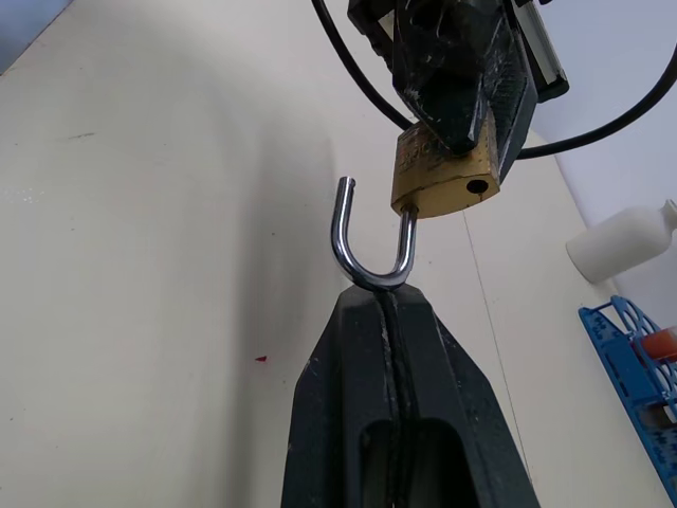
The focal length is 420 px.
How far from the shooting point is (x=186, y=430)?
174 millimetres

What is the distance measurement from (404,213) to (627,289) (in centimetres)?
72.1

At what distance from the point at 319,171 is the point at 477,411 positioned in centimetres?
27.4

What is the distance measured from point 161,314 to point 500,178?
156 mm

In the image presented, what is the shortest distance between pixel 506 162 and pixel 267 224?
0.569 ft

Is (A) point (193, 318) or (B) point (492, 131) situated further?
(A) point (193, 318)

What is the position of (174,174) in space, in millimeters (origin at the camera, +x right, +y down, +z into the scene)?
(-91, -46, 238)

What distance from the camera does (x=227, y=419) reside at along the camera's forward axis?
187 millimetres

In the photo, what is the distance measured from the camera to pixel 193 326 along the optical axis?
0.199m

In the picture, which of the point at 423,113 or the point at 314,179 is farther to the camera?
the point at 314,179

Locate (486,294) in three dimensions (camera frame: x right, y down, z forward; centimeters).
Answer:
(14.3, 3.8, 38.8)

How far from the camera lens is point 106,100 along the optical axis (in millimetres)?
234

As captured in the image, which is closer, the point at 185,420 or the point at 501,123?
the point at 501,123

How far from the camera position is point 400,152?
0.117 metres

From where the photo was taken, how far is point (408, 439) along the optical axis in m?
0.060

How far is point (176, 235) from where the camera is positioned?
0.717ft

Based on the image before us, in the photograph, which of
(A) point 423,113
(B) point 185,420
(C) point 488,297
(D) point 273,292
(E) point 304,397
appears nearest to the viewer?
(E) point 304,397

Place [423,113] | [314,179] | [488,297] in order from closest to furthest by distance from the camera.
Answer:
[423,113] < [314,179] < [488,297]

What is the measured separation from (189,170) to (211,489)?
0.551ft

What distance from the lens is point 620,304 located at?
1.649 ft

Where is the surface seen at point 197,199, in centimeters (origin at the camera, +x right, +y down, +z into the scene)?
(-7.7, -3.1, 23.8)

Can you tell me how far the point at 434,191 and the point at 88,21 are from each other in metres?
0.261

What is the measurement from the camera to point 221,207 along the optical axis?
0.808 feet
